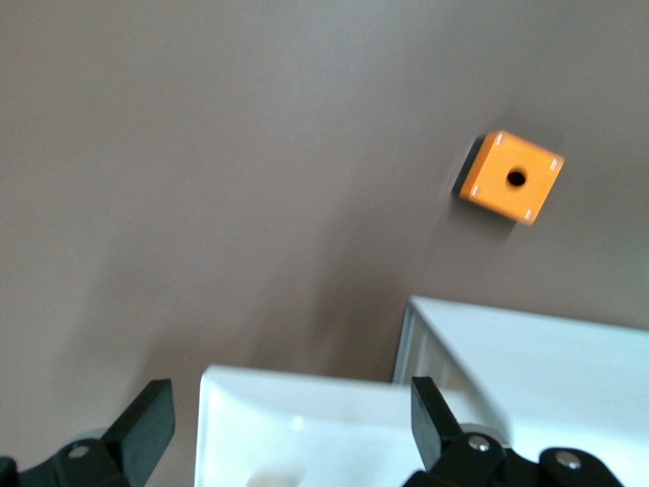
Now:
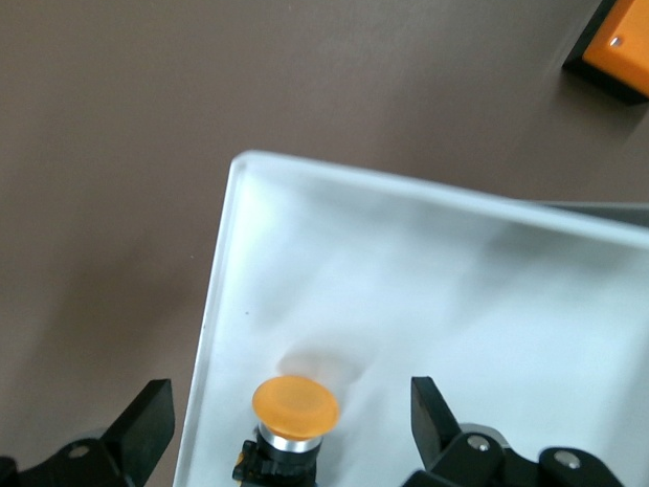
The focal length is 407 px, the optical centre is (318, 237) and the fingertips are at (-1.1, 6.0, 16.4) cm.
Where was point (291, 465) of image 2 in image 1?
out of view
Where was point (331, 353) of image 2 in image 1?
[277, 474]
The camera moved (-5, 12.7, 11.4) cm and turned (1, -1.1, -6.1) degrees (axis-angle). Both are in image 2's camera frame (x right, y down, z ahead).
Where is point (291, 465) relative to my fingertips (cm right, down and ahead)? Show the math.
Same point in image 1: out of view, so can't triangulate
Estimated depth ≈ 17.1 cm
Right of the camera = (x - centre x) · depth / focal length = (291 - 318) · 17.1 / 407 = -1.1 cm
Down from the camera = (y - centre y) · depth / focal length = (465 - 237) · 17.1 / 407 = 9.6 cm
From the fingertips = (right, down, depth) - fingertips = (-1.1, 9.6, 17.1) - (-1.1, 6.0, 16.4) = (0.0, 3.6, 0.7) cm
Between the fingers? no
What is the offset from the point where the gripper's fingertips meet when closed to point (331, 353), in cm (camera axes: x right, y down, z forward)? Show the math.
Same point in image 1: (277, 474)
Lens distortion: small
Corrected for the turn = (277, 474) rotated by (-1, 1.1, 6.1) degrees = (259, 478)
Shift in y = 478 - 353 = 125 px
Pixels from centre = 478 - 237 = 241 px
Depth = (focal length · move down - pixels from centre · move ahead) / shift = (407 · 12.7 - 241 · 11.4) / 125 = (5168.9 - 2747.4) / 125 = 2421.5 / 125 = 19.4 cm
Right of the camera = (x - centre x) · depth / focal length = (331 - 318) · 19.4 / 407 = 0.6 cm
Down from the camera = (y - centre y) · depth / focal length = (353 - 237) · 19.4 / 407 = 5.5 cm
From the fingertips = (right, down, depth) - fingertips = (0.6, 5.5, 19.4) - (-1.1, 6.0, 16.4) = (1.7, -0.5, 3.0) cm
Between the fingers? no
